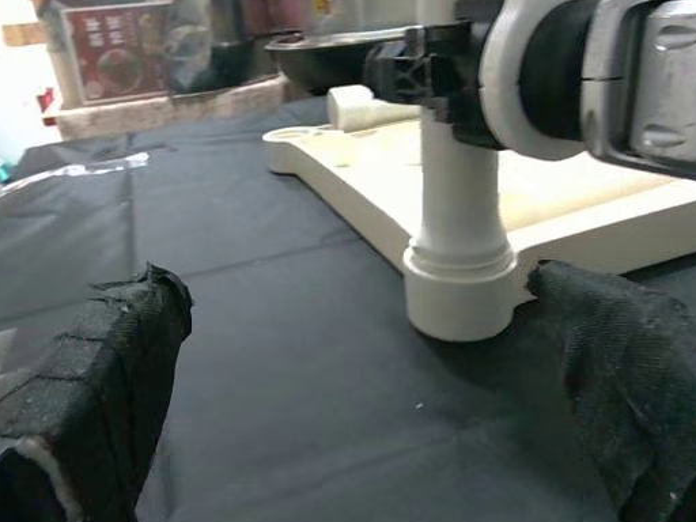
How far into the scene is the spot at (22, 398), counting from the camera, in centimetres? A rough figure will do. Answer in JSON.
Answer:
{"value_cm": 6}
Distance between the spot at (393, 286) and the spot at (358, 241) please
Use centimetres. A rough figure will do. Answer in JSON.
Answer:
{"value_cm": 7}
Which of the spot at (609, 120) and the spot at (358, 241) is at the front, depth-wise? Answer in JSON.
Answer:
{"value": "spot at (609, 120)"}
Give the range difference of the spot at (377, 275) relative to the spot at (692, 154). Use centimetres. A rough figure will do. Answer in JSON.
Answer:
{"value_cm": 21}
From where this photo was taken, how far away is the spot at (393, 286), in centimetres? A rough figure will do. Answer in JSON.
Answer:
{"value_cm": 33}
